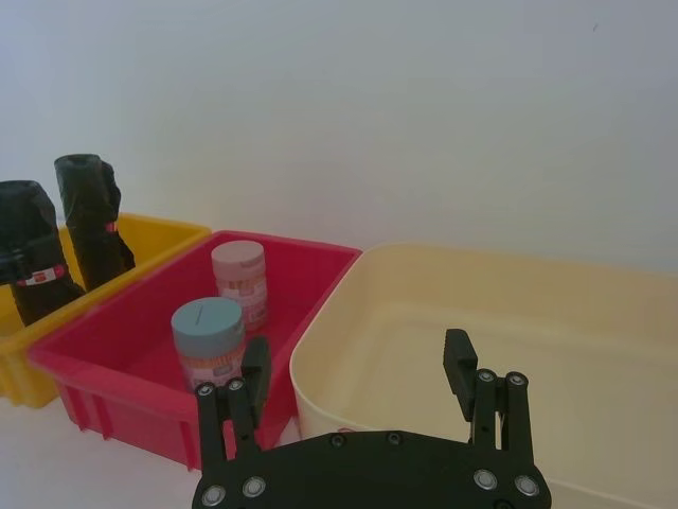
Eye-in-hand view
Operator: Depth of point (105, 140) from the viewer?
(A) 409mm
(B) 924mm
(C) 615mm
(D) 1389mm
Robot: (C)
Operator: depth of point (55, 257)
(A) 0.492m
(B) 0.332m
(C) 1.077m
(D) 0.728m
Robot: (B)
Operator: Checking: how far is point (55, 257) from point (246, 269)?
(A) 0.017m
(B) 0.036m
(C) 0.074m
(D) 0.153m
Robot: (D)
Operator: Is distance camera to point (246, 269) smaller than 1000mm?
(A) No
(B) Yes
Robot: (B)
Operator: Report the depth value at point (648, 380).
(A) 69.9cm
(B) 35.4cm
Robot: (B)
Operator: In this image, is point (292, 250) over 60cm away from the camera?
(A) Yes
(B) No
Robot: (B)
